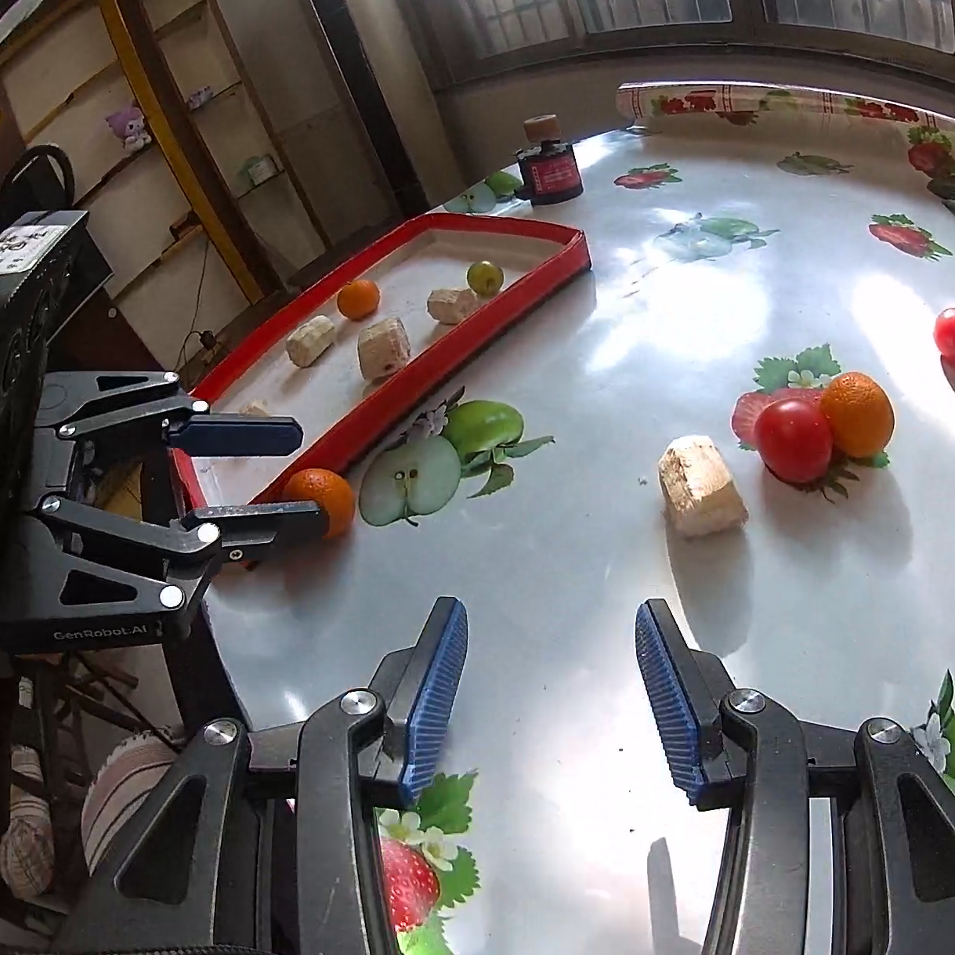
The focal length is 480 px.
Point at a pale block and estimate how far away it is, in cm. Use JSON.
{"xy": [700, 486], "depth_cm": 15.7}
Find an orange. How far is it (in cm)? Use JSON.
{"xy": [857, 412], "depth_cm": 15.9}
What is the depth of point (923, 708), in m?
0.11
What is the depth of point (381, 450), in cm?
25.2
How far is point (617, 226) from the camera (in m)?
0.36
